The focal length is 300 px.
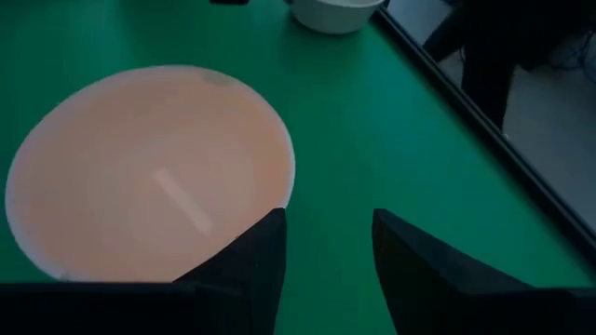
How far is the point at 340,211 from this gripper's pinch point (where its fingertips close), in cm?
20.4

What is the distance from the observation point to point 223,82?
0.260 meters

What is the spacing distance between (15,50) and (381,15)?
0.517 m

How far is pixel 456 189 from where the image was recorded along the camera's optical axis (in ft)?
1.136

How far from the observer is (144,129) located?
0.895 feet

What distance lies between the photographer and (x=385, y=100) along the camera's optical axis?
1.356 ft

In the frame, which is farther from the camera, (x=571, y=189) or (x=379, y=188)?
(x=571, y=189)

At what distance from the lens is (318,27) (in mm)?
454

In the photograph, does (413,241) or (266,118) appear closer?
(413,241)

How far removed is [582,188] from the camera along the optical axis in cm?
152.3

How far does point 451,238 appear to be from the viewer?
1.017 feet

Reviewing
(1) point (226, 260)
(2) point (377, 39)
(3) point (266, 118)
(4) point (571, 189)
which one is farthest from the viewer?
(4) point (571, 189)

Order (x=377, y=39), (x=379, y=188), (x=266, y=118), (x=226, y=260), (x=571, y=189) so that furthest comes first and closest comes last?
(x=571, y=189) → (x=377, y=39) → (x=379, y=188) → (x=266, y=118) → (x=226, y=260)

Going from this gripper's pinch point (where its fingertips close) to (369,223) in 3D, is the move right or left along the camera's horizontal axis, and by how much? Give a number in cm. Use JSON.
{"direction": "right", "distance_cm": 5.9}

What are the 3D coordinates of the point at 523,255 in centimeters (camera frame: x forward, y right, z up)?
(31.1, 23.2, -9.0)

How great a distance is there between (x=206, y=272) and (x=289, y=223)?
0.235 metres

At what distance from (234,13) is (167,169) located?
0.307m

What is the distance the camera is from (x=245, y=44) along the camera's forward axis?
435 mm

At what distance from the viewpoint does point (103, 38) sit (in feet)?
1.312

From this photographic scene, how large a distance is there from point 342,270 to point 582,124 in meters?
2.253

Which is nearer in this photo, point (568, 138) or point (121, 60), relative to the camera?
point (121, 60)

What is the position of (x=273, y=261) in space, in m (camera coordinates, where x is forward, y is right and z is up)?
(0.078, -0.007, -0.024)

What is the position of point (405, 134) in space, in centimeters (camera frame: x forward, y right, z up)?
(38.3, 13.3, 4.3)

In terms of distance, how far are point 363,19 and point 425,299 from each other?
46.6 cm

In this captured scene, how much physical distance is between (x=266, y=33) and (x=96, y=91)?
0.285m

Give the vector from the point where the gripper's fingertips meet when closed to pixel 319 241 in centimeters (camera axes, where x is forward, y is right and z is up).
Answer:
(18.0, 0.8, -5.1)

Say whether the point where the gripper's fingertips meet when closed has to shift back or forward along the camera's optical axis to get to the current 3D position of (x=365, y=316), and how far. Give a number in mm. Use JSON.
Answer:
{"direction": "forward", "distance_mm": 148}
